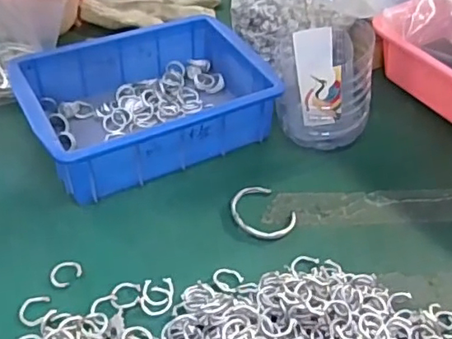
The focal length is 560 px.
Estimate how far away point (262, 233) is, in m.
0.541
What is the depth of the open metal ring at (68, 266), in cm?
47.9
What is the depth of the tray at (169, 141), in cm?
60.3
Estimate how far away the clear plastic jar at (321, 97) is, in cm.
61.6
